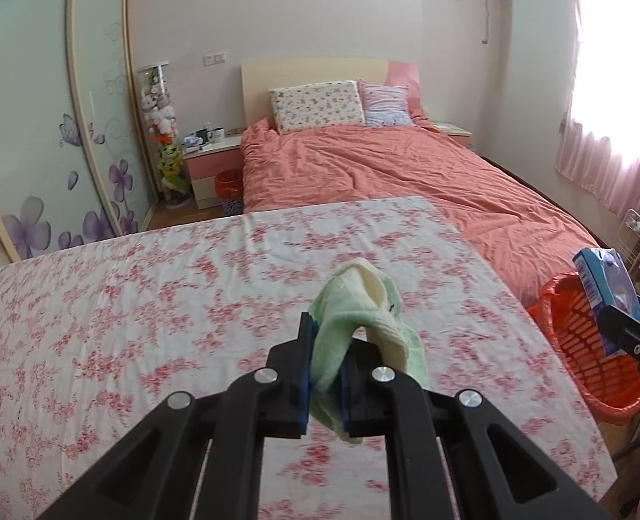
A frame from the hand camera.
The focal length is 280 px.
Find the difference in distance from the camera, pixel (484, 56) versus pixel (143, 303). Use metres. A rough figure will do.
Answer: Roughly 1.6m.
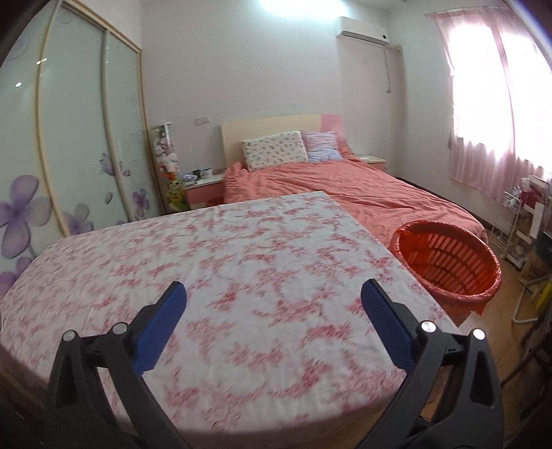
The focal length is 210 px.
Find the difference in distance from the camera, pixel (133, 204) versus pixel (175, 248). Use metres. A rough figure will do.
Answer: Roughly 1.2m.
